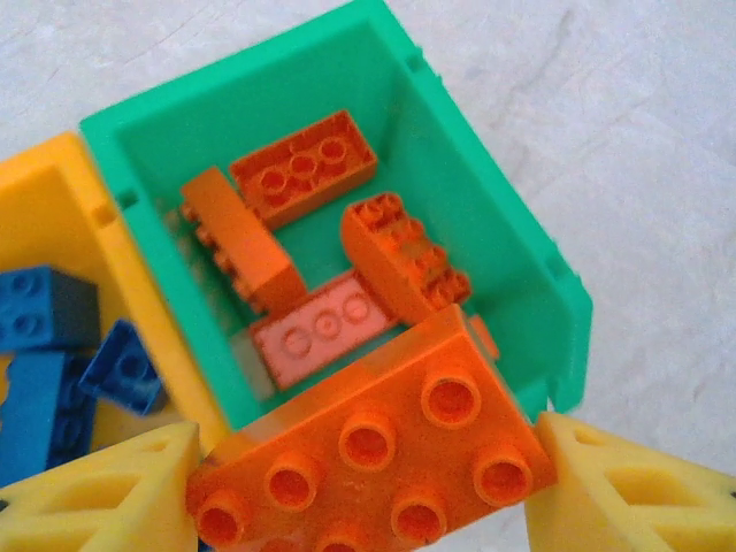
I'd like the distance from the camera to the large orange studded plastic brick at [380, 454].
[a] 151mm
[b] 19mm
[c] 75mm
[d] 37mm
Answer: c
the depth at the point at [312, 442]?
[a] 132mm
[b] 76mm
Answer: b
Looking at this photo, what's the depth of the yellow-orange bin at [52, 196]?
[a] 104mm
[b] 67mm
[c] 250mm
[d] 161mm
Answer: d
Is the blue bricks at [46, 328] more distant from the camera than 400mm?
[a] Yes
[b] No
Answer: b
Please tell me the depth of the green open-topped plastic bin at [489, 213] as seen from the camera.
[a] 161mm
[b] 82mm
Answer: a
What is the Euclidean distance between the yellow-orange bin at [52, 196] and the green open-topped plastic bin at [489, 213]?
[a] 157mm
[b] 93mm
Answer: a
